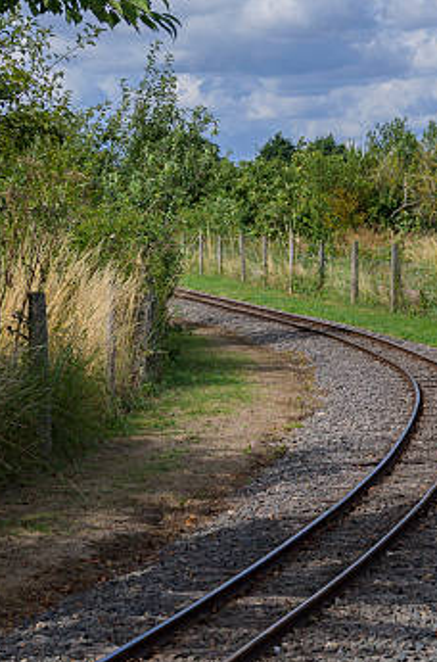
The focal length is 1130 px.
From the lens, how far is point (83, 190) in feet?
60.3

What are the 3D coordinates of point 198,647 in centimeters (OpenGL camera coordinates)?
(-13, -197, -699)

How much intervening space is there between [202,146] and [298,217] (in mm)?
14179

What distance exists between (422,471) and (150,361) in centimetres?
720

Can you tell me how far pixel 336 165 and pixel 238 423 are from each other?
35.2 meters

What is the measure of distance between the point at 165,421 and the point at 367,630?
8656mm

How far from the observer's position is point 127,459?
523 inches

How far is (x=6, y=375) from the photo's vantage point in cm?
1186

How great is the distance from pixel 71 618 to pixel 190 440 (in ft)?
22.4

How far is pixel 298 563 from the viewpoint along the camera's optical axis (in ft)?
29.1

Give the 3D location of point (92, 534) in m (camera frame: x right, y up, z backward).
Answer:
(-1.13, -1.82, -10.12)

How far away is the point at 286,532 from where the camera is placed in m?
9.79

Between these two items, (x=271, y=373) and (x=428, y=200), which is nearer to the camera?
(x=271, y=373)

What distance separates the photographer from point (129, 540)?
9.94 m

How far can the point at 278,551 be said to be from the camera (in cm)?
894

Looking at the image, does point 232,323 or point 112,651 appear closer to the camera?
point 112,651

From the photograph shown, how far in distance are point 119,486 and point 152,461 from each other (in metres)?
1.23

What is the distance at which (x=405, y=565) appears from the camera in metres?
8.72

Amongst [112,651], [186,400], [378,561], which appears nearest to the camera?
[112,651]

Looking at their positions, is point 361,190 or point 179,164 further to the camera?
point 361,190

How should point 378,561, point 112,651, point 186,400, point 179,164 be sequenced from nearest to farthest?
point 112,651
point 378,561
point 186,400
point 179,164

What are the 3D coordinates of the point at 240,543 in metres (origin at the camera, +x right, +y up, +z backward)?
(0.19, -1.80, -9.52)

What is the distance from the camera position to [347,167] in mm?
49237
